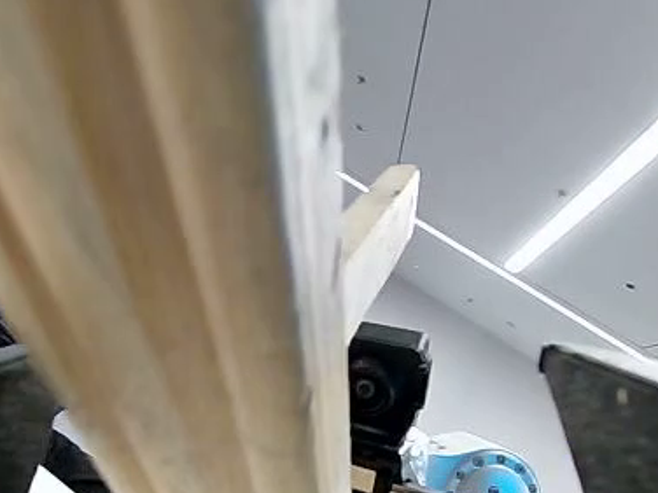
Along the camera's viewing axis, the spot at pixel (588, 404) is 7.9 centimeters out.
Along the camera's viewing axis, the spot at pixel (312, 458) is 7.2 centimeters out.
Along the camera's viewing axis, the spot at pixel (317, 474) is 7.5 centimeters out.
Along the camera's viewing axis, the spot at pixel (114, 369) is 6.1 centimeters out.
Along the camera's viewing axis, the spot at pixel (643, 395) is 6.9 centimeters out.
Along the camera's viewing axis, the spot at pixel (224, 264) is 4.8 centimeters out.
